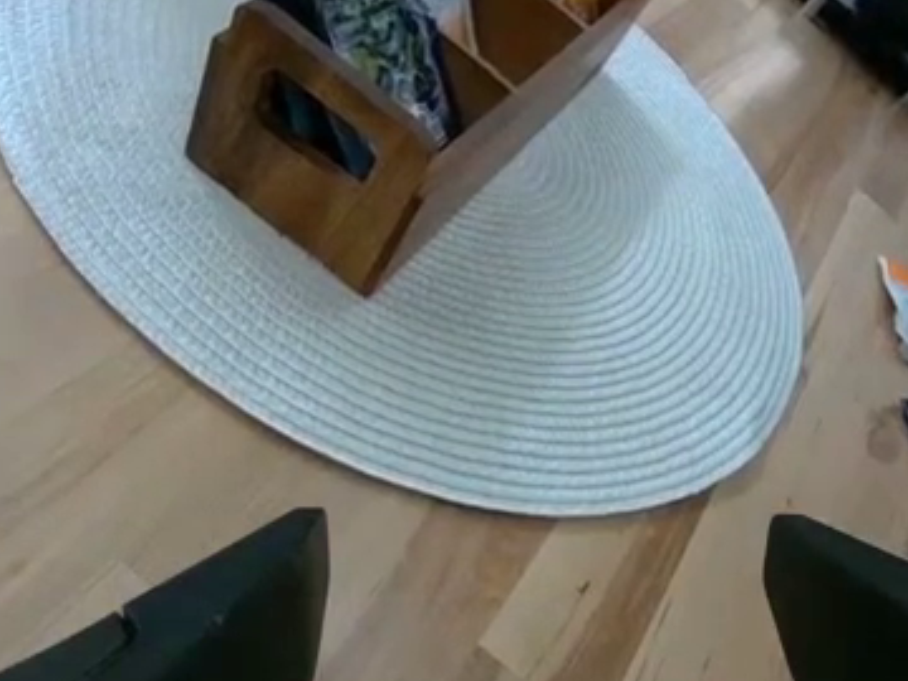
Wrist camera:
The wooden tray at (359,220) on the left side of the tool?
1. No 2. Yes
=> 2
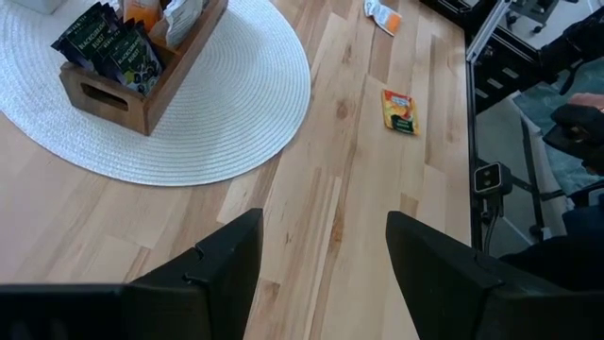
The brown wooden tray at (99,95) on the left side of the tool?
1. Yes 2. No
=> 1
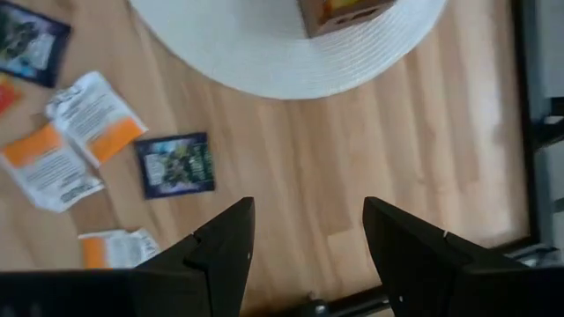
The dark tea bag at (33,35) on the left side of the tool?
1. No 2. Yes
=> 2
